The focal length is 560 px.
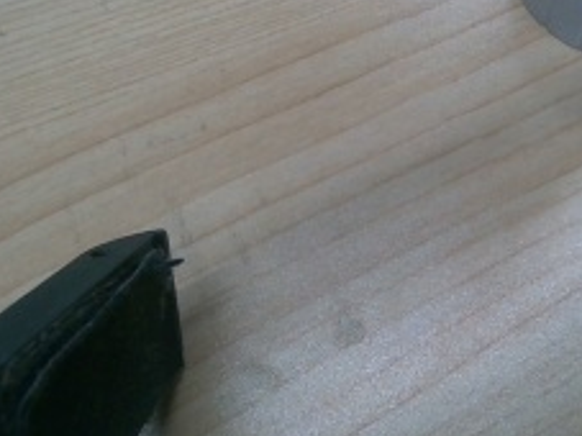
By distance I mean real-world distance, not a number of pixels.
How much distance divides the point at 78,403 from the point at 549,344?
7.1 cm

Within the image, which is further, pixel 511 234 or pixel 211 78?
pixel 211 78

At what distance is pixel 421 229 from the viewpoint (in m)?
0.103

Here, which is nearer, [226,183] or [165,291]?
[165,291]

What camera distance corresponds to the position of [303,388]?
9.4 centimetres

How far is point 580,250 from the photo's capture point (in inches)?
3.74

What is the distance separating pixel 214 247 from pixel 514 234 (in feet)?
0.185

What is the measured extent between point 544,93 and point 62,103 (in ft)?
0.342

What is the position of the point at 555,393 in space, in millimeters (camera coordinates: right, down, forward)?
(43, 29, 85)

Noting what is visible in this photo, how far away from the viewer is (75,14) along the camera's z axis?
5.65 inches

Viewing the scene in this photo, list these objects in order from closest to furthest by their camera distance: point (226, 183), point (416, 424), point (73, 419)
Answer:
point (73, 419) < point (416, 424) < point (226, 183)

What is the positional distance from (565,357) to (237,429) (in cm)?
5.6

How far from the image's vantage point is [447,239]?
3.97 inches

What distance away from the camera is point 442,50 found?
12.2 centimetres

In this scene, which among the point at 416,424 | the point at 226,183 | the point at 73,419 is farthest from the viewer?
the point at 226,183

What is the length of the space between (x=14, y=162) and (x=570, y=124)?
115 millimetres

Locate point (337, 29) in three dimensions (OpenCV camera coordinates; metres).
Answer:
(0.011, -0.044, 0.129)

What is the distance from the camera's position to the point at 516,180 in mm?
104

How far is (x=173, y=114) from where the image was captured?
4.91 inches

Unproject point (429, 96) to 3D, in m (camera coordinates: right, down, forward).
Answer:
(0.030, -0.026, 0.116)

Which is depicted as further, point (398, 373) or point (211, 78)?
point (211, 78)

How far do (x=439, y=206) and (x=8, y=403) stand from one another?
0.075 m

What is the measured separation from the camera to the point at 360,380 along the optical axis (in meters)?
0.092
